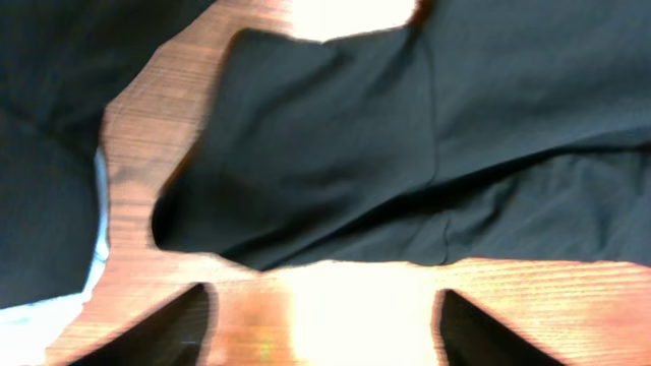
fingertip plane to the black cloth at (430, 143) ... 10.2 centimetres.
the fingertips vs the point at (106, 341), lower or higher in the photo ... Higher.
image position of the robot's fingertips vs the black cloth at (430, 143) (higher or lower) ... Lower.
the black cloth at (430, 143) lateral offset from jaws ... Right by 5.8 centimetres.
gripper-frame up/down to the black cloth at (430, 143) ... Up by 1.2 centimetres.
